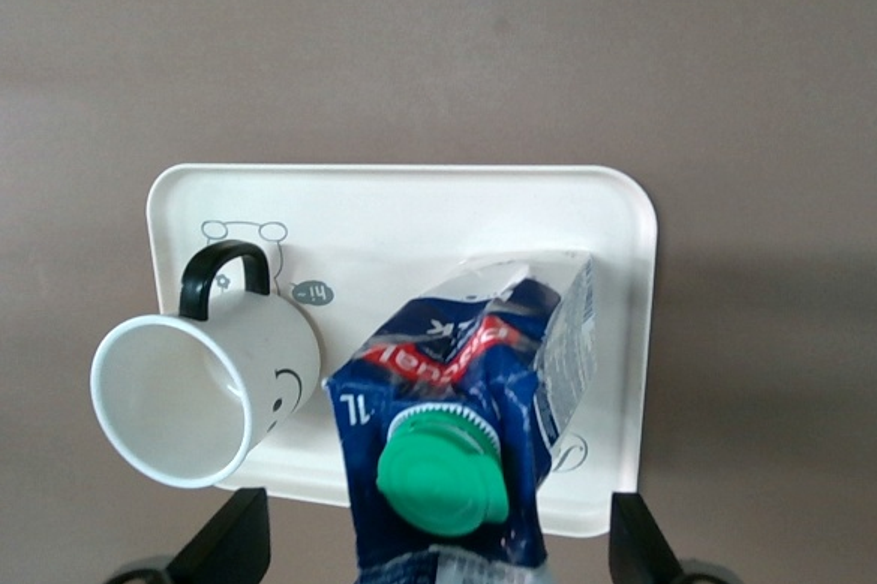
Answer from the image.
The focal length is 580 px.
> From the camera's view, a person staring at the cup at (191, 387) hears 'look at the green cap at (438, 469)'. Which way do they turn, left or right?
right
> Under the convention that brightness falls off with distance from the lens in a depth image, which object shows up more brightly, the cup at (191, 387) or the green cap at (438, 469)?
the green cap
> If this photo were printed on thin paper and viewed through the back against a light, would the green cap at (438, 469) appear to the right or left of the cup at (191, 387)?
left
